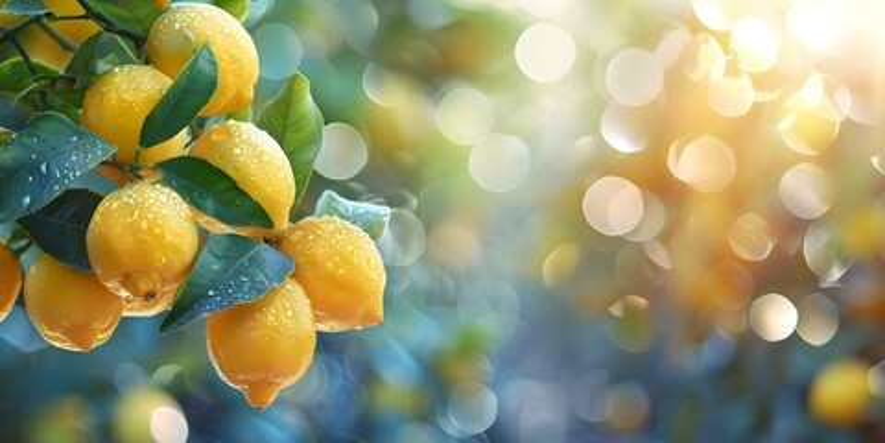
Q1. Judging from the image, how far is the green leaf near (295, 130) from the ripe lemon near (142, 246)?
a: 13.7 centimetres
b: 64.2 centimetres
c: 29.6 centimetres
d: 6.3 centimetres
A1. a

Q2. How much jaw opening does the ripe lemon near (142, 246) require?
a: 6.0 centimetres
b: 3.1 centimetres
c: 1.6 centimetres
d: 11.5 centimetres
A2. a

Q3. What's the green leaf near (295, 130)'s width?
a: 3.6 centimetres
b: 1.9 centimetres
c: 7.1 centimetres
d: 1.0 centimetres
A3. a

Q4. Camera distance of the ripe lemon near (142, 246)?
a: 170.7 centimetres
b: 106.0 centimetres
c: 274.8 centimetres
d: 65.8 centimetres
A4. b

